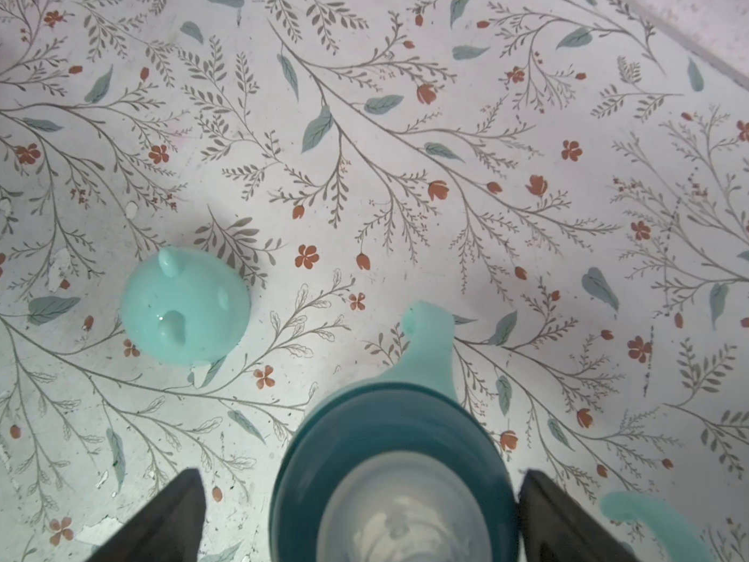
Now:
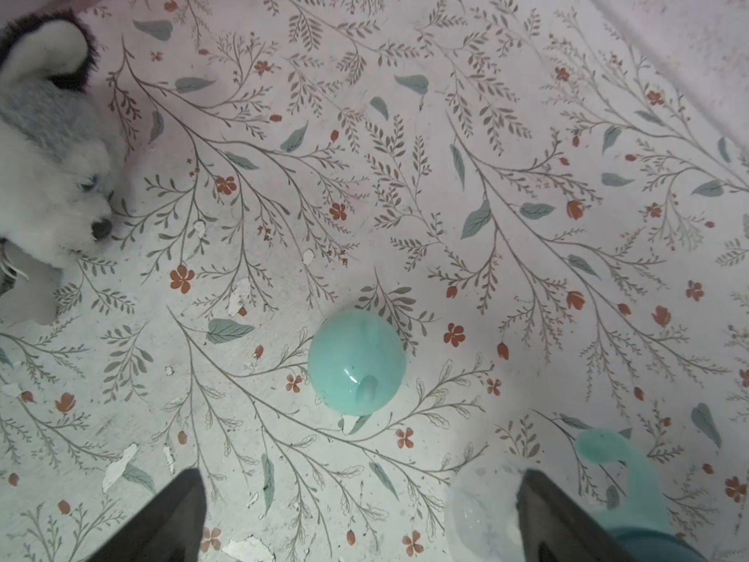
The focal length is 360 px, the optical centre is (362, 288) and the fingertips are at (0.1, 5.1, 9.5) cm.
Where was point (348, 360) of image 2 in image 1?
[149, 304]
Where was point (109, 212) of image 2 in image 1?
out of view
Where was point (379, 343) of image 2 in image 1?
[178, 276]
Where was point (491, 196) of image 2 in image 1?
[330, 99]
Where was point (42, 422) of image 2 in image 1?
out of view
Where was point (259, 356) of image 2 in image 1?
[89, 328]
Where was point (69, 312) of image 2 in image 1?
out of view
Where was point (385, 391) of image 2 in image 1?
[205, 328]
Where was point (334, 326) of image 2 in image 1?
[140, 274]
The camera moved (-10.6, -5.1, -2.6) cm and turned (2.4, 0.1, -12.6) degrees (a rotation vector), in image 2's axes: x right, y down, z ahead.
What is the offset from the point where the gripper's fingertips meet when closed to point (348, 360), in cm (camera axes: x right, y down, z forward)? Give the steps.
Match in image 1: (149, 304)
Lens distortion: small
Corrected for the turn = (149, 304) rotated by (-2.4, -0.1, 12.6) degrees = (148, 272)
Shift in x = 148 - 348 = -200 px
Pixels from centre = 148 - 362 = -214 px
Depth = (focal length * move right - pixels from centre * move ahead) / shift = (360 * (-10.6) - (-214) * (-2.6)) / (-200) = (-3816 - 556.4) / (-200) = -4372.4 / (-200) = 21.9 cm
Right of the camera: about -0.8 cm
Down from the camera: about 4.1 cm
From the fingertips = (right, down, depth) - fingertips = (-0.8, 4.1, 21.9) - (0.1, 5.1, 9.5) = (-0.9, -1.0, 12.4) cm
Is that point where the fingertips would close? no
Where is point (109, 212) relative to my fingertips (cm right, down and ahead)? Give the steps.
Match in image 1: out of view, so can't triangulate
Depth by eye: about 25.0 cm
Right of the camera: about -17.6 cm
Down from the camera: about -5.0 cm
From the fingertips = (right, down, depth) - fingertips = (-17.6, -5.0, 25.0) - (0.1, 5.1, 9.5) = (-17.7, -10.1, 15.5) cm
Is that point where the fingertips would close? no
